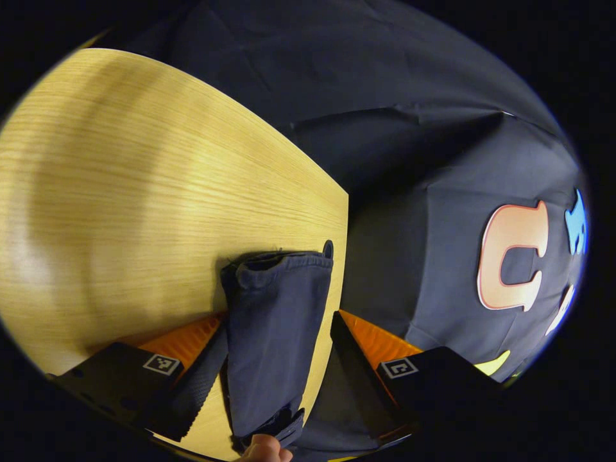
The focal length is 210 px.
- What distance separates the light wooden table at pixel <137, 192> from the camera? (in inches) Round it. Write numbers in words.
- Three inches
- What distance separates the spot at <155, 256> from the camera? (in inches) Round it. Write numbers in words.
- Four inches
- What distance separates the spot at <402, 260> from the camera? (in inches) Round it. Write numbers in words.
- Seventeen inches
